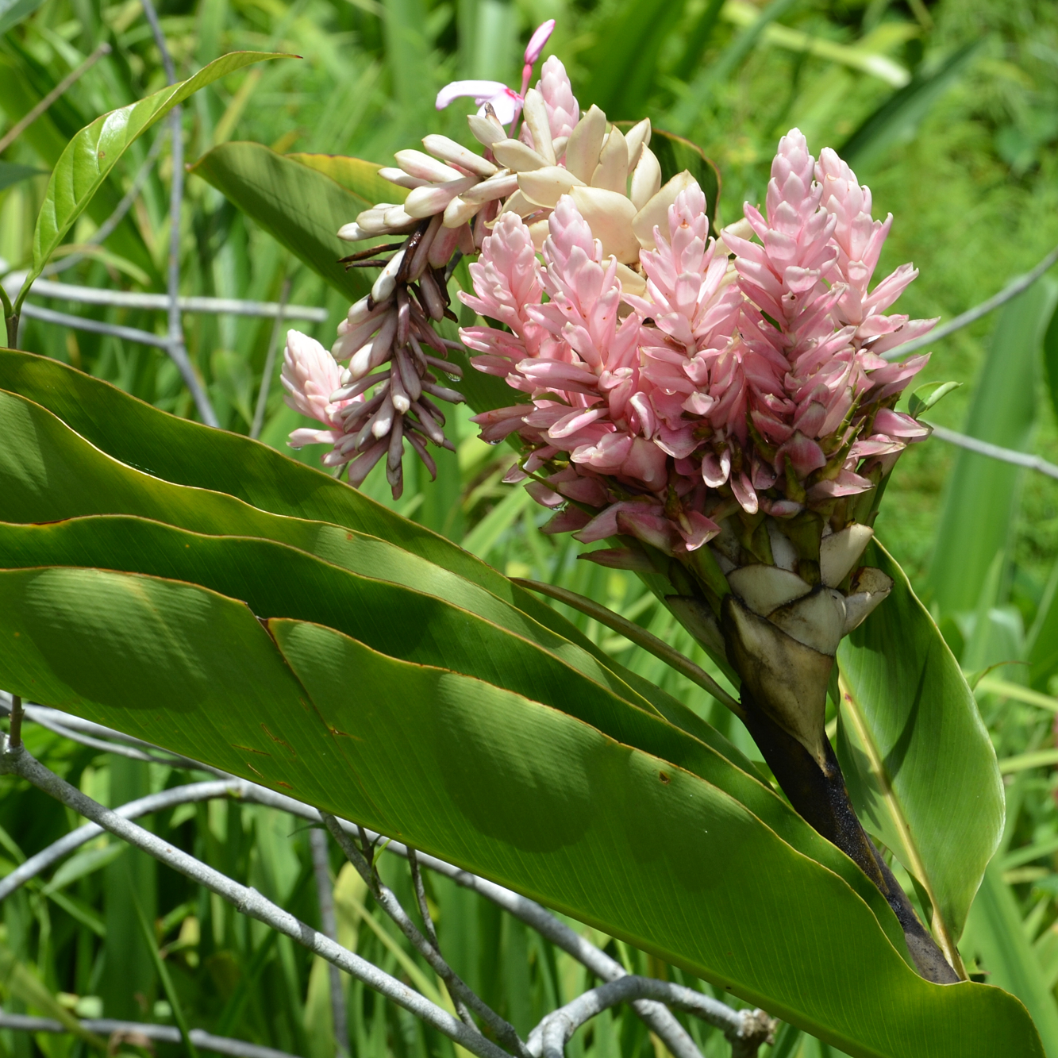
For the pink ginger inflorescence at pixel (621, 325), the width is 0.157 m.
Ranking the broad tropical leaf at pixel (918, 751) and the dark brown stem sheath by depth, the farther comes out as the broad tropical leaf.
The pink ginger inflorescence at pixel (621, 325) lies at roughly 0.408 m from the camera.
